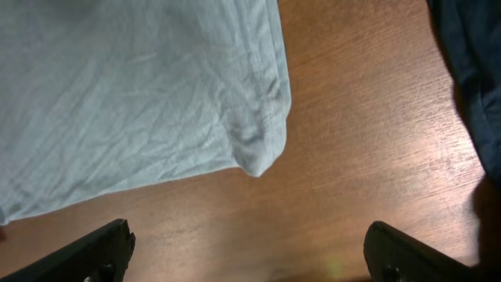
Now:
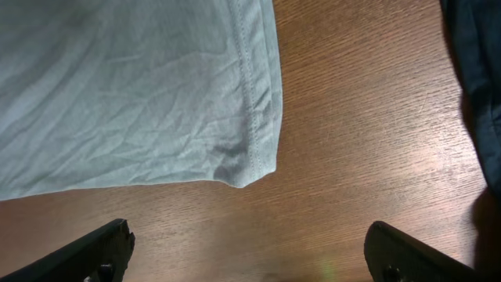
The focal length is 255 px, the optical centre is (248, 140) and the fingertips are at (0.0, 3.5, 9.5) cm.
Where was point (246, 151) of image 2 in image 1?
[262, 139]
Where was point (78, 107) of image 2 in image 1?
[105, 111]
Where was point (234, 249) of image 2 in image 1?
[241, 245]
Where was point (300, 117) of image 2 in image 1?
[300, 112]
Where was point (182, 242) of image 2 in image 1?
[190, 240]
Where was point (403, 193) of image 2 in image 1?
[404, 183]
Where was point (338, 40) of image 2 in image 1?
[333, 38]
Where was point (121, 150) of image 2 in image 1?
[148, 148]
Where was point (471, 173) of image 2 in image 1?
[469, 161]
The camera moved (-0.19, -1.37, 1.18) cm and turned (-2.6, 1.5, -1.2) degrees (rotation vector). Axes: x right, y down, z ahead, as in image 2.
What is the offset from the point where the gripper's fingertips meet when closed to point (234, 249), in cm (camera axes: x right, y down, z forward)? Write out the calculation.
Same point in image 1: (241, 245)
Lens distortion: small
Without the rotation = (241, 245) rotated by (2.6, -1.5, 1.2) degrees = (232, 232)
Disparity in y = 232 - 249 = -17 px
Pixels from centre = 232 - 140 = 92 px
Depth = (focal length · move down - pixels from centre · move ahead) / disparity = (255 · (-1.37) - 92 · 1.18) / (-17) = (-349.35 - 108.56) / (-17) = -457.91 / (-17) = 26.9 cm
Right of the camera = (x - centre x) · depth / focal length = (234 - 248) · 26.9 / 255 = -1.5 cm
Down from the camera = (y - centre y) · depth / focal length = (249 - 140) · 26.9 / 255 = 11.5 cm
Offset = (right, down, depth) - fingertips = (-1.5, 11.5, 26.9) - (0.0, 3.5, 9.5) = (-1.5, 8.0, 17.4) cm
Between the fingers? no
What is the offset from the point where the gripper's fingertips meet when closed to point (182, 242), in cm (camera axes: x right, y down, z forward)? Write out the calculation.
Same point in image 1: (190, 240)
Lens distortion: small
Without the rotation = (190, 240) rotated by (2.6, -1.5, 1.2) degrees = (182, 226)
Disparity in y = 226 - 242 = -16 px
Pixels from centre = 226 - 140 = 86 px
Depth = (focal length · move down - pixels from centre · move ahead) / disparity = (255 · (-1.37) - 86 · 1.18) / (-16) = (-349.35 - 101.48) / (-16) = -450.83 / (-16) = 28.2 cm
Right of the camera = (x - centre x) · depth / focal length = (182 - 248) · 28.2 / 255 = -7.3 cm
Down from the camera = (y - centre y) · depth / focal length = (242 - 140) · 28.2 / 255 = 11.3 cm
Offset = (right, down, depth) - fingertips = (-7.3, 11.3, 28.2) - (0.0, 3.5, 9.5) = (-7.3, 7.8, 18.7) cm
Between the fingers? no
